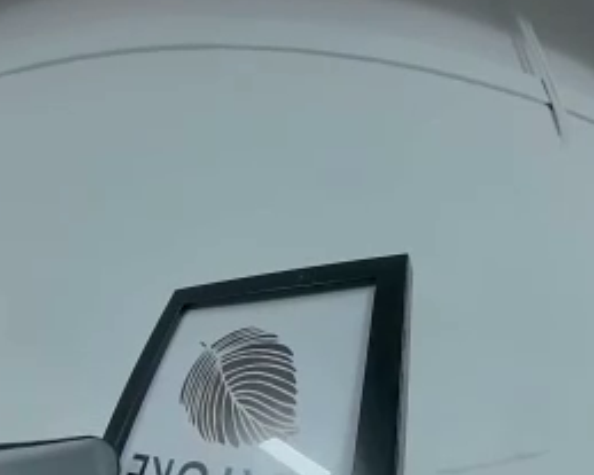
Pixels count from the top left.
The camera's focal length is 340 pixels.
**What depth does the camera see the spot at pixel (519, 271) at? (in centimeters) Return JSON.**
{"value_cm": 74.2}

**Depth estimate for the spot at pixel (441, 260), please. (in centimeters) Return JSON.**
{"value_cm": 74.4}

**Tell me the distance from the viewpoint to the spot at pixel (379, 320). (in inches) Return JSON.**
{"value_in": 5.2}

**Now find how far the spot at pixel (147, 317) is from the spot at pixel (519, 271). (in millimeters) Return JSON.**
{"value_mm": 849}

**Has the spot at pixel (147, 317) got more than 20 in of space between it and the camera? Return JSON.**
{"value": true}

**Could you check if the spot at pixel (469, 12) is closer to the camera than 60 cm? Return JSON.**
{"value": false}

